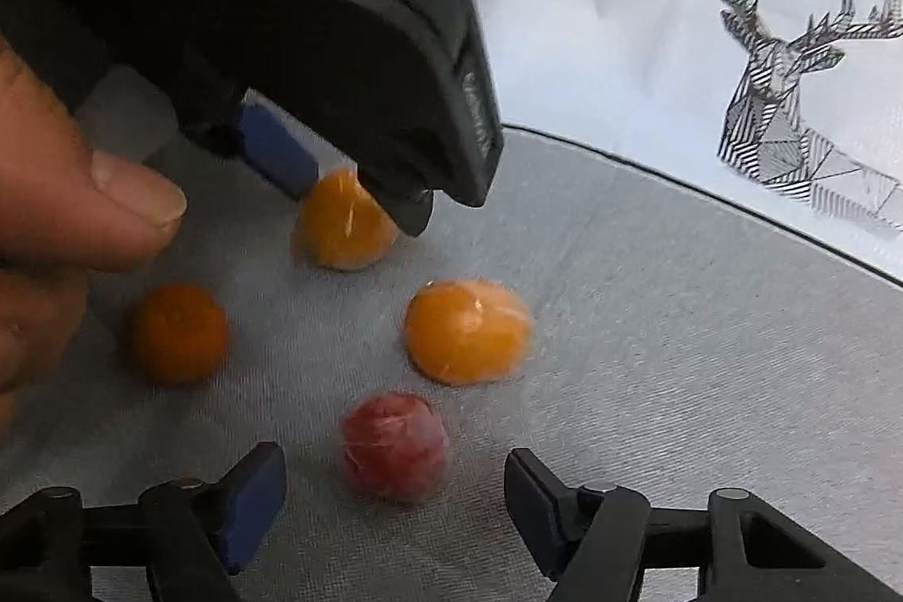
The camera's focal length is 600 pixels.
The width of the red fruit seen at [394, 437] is 0.029 m.
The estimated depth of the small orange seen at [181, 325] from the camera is 0.198 m.
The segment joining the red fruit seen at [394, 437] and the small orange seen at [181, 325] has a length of 0.087 m.
